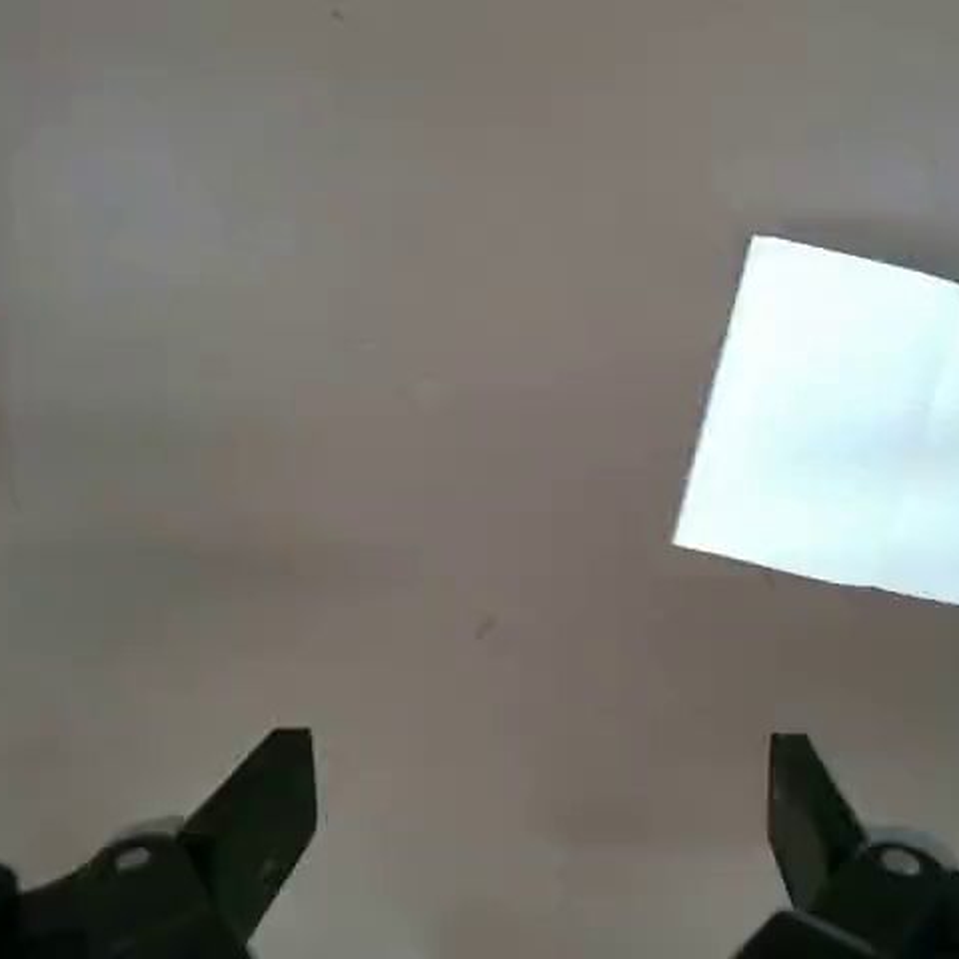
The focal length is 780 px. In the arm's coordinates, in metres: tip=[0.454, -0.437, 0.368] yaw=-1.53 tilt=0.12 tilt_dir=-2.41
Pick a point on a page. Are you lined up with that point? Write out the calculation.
Page: at (838, 338)
Where the gripper would land: (542, 447)
Gap right in the picture ≈ 0.193 m
Gap up in the picture ≈ 0.071 m
Picture right, in the arm's axes = (cos(yaw), sin(yaw)) = (cos(-1.53), sin(-1.53)) = (0.041, -0.999)
Picture up, in the arm's axes = (-sin(yaw), cos(yaw)) = (0.999, 0.041)
Move = gap right · picture right + gap up · picture up = 0.193 · (0.041, -0.999) + 0.071 · (0.999, 0.041) = (0.079, -0.190) m
Goal = tip + move = (0.454, -0.437) + (0.079, -0.190) = (0.533, -0.627) m
Distance to move = √(0.079² + (-0.190)²) = 0.206 m
Lined up (within 0.02 m)? 0.206 ≥ 0.02, so no
